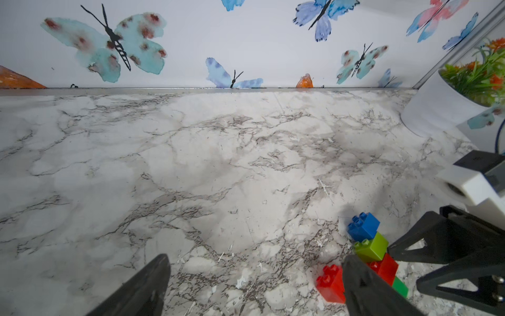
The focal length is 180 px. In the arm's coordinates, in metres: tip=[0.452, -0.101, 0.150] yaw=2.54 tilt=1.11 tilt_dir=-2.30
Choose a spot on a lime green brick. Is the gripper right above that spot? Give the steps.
Lime green brick: pixel (370, 250)
Where the gripper would land: (225, 281)
Offset right in the image ≈ 0.183 m
Offset up in the image ≈ 0.031 m
Image right, in the arm's axes = (cos(yaw), sin(yaw)) = (cos(2.54), sin(2.54)) = (-0.824, 0.566)
Image up, in the arm's axes = (-sin(yaw), cos(yaw)) = (-0.566, -0.824)
Move = offset right × image right + offset up × image up = 0.183 × (-0.824, 0.566) + 0.031 × (-0.566, -0.824) = (-0.168, 0.078) m
Goal = tip + move = (0.452, -0.101) + (-0.168, 0.078) = (0.284, -0.023) m
Distance to move = √((-0.168)² + 0.078²) = 0.185 m
Lined up (within 0.02 m)? 0.185 ≥ 0.02, so no
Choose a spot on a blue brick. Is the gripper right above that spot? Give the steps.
Blue brick: pixel (362, 229)
Where the gripper would land: (225, 281)
Offset right in the image ≈ 0.180 m
Offset up in the image ≈ 0.057 m
Image right, in the arm's axes = (cos(yaw), sin(yaw)) = (cos(2.54), sin(2.54)) = (-0.824, 0.566)
Image up, in the arm's axes = (-sin(yaw), cos(yaw)) = (-0.566, -0.824)
Move = offset right × image right + offset up × image up = 0.180 × (-0.824, 0.566) + 0.057 × (-0.566, -0.824) = (-0.181, 0.055) m
Goal = tip + move = (0.452, -0.101) + (-0.181, 0.055) = (0.271, -0.046) m
Distance to move = √((-0.181)² + 0.055²) = 0.189 m
Lined up (within 0.02 m)? 0.189 ≥ 0.02, so no
